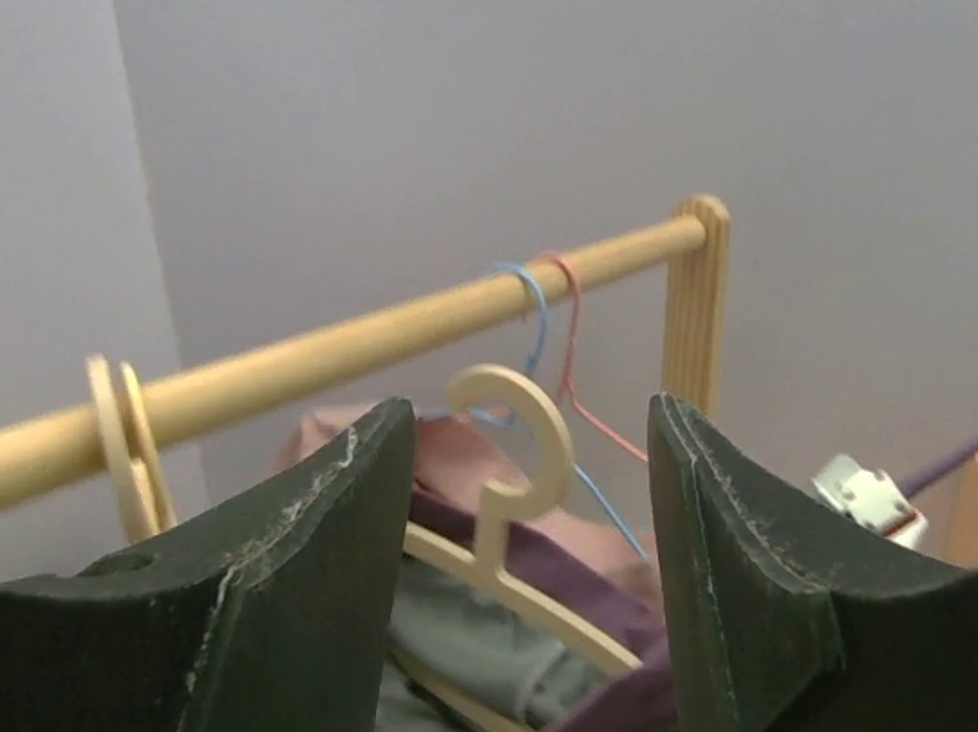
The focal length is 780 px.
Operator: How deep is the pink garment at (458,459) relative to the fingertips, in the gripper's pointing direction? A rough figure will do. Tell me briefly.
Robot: 188 mm more.
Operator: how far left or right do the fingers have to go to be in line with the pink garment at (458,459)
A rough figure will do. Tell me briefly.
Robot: Around 72 mm to the left.
